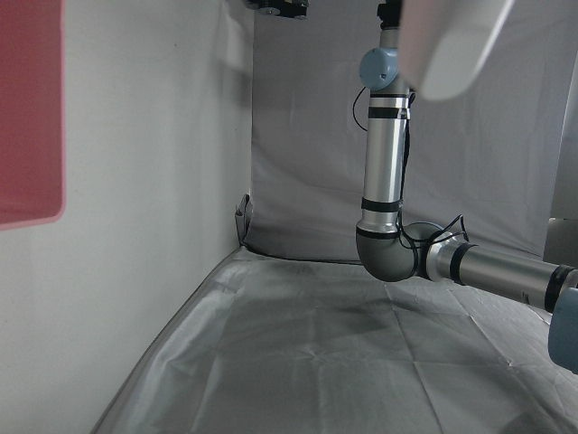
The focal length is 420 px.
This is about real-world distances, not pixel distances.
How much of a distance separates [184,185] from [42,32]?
0.523 meters

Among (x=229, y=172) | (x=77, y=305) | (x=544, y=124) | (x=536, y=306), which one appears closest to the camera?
(x=77, y=305)

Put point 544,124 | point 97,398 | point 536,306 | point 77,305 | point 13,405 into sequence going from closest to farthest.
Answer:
1. point 13,405
2. point 77,305
3. point 97,398
4. point 536,306
5. point 544,124

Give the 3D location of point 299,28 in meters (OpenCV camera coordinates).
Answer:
(0.026, -0.570, 1.265)

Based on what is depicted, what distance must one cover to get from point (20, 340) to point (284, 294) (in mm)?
680

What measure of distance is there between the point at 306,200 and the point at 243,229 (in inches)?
8.91

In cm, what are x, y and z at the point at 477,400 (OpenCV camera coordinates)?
(31.6, 31.0, 70.4)

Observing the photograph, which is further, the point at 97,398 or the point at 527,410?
the point at 527,410

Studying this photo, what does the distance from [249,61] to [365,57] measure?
563 millimetres

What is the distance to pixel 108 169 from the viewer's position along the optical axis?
0.551m

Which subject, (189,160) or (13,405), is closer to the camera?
(13,405)

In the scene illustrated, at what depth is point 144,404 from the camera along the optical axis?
2.001 feet

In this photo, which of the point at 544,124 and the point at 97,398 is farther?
the point at 544,124

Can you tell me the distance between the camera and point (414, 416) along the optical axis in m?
0.658

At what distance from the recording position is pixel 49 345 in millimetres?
455

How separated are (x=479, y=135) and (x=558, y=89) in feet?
0.813

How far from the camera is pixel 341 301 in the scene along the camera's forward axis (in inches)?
40.66

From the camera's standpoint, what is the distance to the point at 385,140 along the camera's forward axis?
821mm

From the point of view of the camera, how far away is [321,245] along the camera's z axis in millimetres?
1341

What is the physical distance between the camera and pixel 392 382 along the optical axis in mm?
737

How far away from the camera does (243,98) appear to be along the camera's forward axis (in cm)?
121.8

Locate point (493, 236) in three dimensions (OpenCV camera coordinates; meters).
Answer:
(0.632, 0.062, 1.299)

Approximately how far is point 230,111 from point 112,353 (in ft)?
2.296
